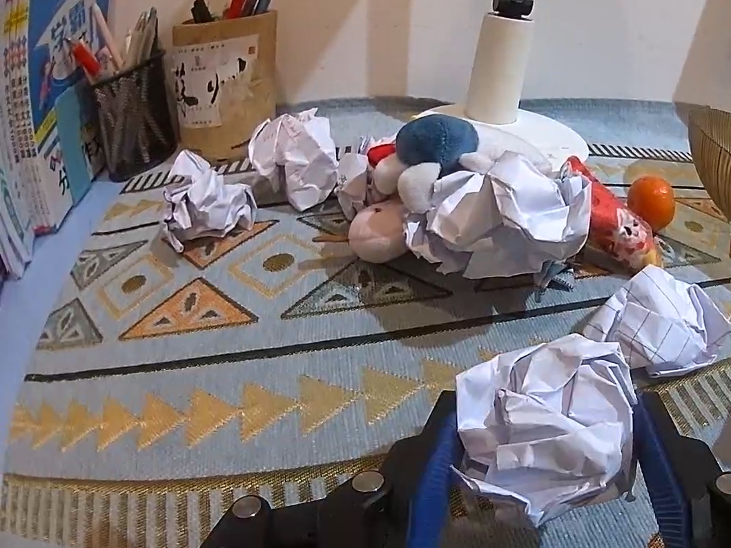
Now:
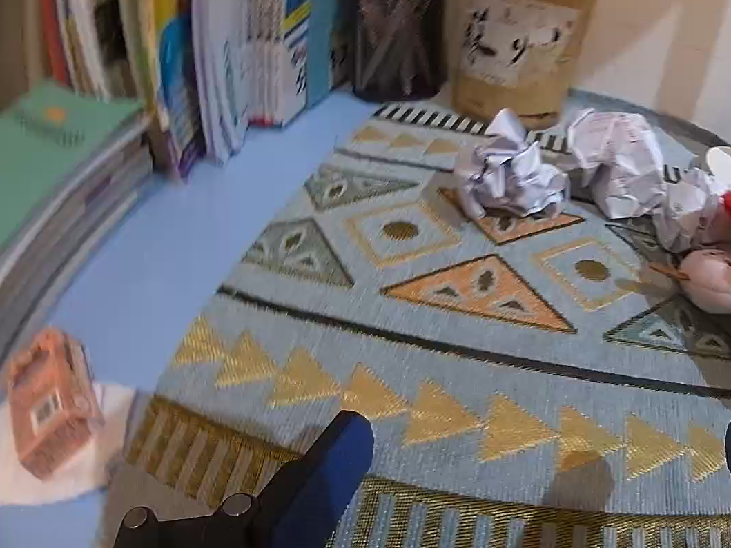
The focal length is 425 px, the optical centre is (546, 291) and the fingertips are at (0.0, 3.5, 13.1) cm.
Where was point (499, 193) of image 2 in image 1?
[187, 224]
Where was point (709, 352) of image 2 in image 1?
[389, 299]
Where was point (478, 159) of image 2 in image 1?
[168, 202]
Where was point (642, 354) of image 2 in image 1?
[317, 321]
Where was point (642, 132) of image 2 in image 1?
[303, 124]
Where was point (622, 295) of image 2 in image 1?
[303, 275]
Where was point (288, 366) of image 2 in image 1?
[69, 417]
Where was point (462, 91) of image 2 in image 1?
[186, 143]
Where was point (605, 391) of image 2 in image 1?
[280, 363]
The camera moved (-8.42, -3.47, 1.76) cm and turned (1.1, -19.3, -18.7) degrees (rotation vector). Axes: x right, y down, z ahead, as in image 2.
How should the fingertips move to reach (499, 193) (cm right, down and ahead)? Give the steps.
Same point in image 1: (187, 224)
Lens distortion: too large to triangulate
Estimated depth ≈ 19.7 cm
Right of the camera ≈ -2.2 cm
Down from the camera ≈ -4.7 cm
Offset = (right, down, depth) − fingertips = (-2.2, -4.7, 19.7) − (0.0, 3.5, 13.1) = (-2.2, -8.2, 6.6) cm
Would the fingertips close on that exact spot? no
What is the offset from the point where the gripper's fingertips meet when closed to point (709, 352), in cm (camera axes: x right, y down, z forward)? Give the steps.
Same point in image 1: (389, 299)
Lens distortion: too large to triangulate
Estimated depth ≈ 19.2 cm
Right of the camera ≈ 7.9 cm
Down from the camera ≈ 2.9 cm
Offset = (right, down, depth) − fingertips = (7.9, 2.9, 19.2) − (0.0, 3.5, 13.1) = (7.9, -0.6, 6.1) cm
Would the fingertips close on that exact spot? no
